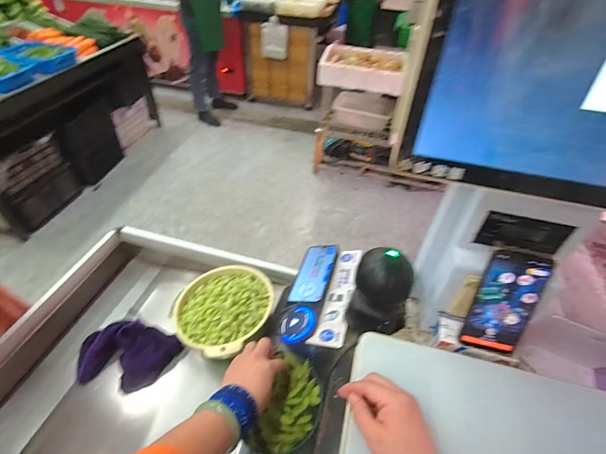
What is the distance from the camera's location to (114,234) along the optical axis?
2.788 ft

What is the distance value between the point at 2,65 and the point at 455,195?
218.6cm

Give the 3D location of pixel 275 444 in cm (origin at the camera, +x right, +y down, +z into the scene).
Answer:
(-4.1, 32.4, 50.1)

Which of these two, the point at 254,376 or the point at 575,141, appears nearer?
the point at 575,141

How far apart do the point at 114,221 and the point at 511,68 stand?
218.1 centimetres

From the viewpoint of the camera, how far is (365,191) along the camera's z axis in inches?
99.70

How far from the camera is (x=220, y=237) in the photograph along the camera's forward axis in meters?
2.172

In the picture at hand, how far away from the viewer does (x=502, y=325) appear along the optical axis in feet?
1.532

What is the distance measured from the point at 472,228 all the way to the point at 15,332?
0.846m

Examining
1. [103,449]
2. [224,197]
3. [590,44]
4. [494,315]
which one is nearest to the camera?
[590,44]

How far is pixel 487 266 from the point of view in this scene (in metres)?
0.437

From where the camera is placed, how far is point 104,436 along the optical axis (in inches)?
24.06

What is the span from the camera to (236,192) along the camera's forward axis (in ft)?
8.214

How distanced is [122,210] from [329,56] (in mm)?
1681

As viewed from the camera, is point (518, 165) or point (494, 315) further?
point (494, 315)

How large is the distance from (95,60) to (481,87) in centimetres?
269.9

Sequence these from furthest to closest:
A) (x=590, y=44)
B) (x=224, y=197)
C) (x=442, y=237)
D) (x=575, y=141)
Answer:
(x=224, y=197) → (x=442, y=237) → (x=575, y=141) → (x=590, y=44)

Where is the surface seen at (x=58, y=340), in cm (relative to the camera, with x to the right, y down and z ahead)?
(-53.7, 25.0, 74.3)

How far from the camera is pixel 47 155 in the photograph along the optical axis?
1.946 metres

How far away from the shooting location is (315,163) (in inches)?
102.33

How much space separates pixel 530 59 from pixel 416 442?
1.223 feet

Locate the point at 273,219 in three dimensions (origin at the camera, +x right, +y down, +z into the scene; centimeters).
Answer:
(-19.2, -4.8, 222.7)

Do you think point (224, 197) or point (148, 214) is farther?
point (224, 197)
